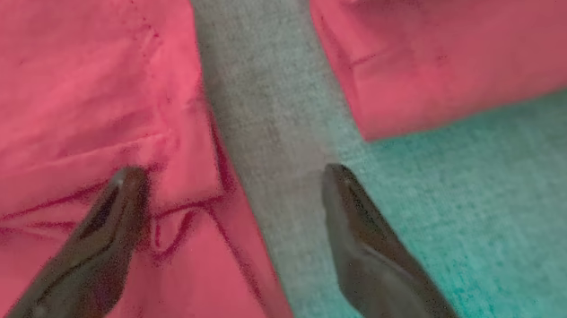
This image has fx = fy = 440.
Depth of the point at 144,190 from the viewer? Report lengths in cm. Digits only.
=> 9.6
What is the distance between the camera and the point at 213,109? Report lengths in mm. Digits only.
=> 107
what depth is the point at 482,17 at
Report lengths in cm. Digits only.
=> 8.7
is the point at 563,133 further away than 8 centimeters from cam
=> yes
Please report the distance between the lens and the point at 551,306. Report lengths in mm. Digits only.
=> 97
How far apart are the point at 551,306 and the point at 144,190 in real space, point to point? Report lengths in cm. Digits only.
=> 8.7
